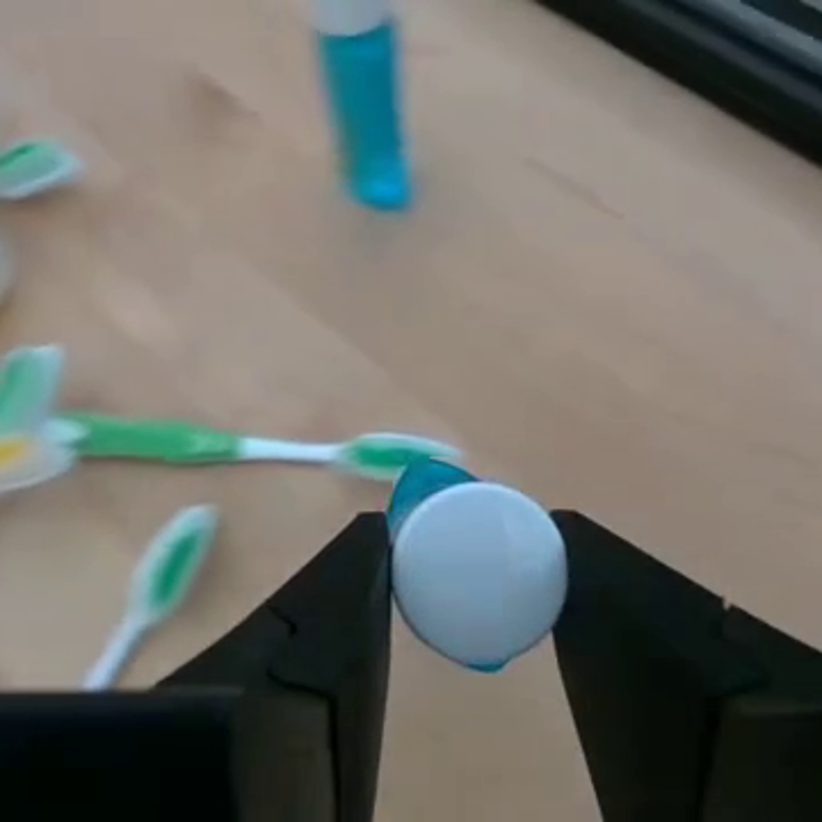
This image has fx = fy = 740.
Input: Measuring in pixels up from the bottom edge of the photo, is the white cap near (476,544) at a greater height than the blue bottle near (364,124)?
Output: No
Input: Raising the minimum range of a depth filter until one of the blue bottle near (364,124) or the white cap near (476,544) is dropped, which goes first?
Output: The white cap
